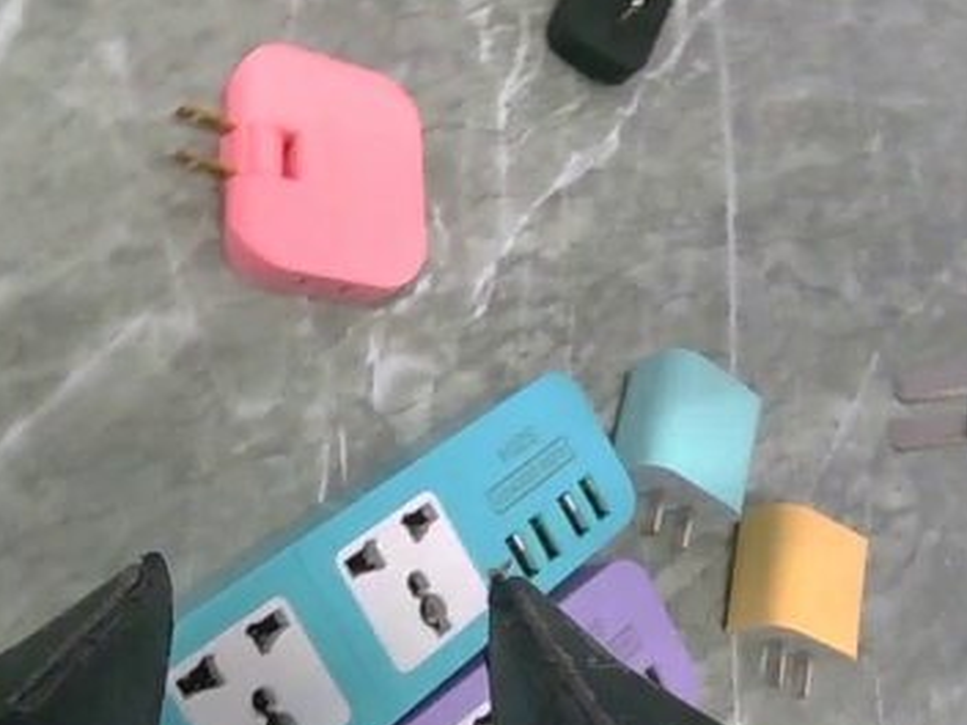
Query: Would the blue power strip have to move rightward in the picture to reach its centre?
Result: Yes.
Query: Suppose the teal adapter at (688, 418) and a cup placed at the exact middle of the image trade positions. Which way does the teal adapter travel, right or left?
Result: Left.
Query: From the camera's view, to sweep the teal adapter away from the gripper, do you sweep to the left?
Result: No.
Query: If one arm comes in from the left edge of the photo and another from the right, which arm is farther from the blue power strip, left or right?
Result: Right.
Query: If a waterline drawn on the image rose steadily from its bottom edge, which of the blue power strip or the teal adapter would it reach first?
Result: The blue power strip.
